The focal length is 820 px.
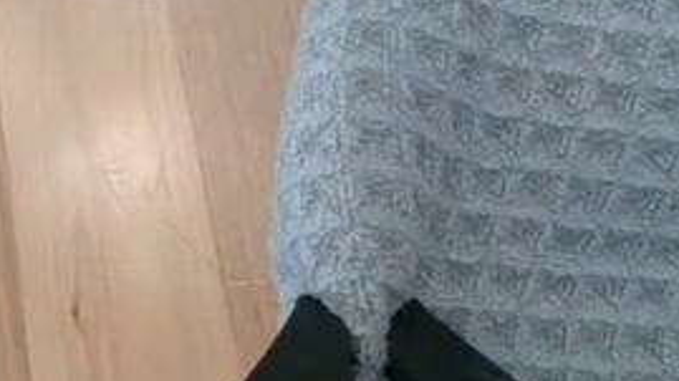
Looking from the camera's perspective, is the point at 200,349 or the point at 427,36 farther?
the point at 200,349

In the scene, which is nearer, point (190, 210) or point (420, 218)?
point (420, 218)

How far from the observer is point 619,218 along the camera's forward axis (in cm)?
11.4

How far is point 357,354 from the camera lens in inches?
3.42

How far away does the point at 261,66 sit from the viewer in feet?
0.669

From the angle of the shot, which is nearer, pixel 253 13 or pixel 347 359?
pixel 347 359

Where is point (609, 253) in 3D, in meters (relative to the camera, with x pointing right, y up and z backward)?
(0.037, -0.009, -0.113)

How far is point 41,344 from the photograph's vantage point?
25.5 centimetres

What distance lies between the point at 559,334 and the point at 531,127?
2.8cm

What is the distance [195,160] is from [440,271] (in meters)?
0.123

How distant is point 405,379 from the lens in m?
0.081

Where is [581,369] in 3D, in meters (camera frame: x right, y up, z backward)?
(0.032, -0.024, -0.110)

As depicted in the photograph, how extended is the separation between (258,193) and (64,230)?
8.7 centimetres

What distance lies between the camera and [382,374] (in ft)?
0.289

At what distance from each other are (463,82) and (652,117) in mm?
28

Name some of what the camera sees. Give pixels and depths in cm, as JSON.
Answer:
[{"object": "grey towel", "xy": [367, 288], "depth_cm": 9.6}]

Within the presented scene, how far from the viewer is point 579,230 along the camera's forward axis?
11.2 centimetres

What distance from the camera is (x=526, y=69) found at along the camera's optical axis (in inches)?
4.42
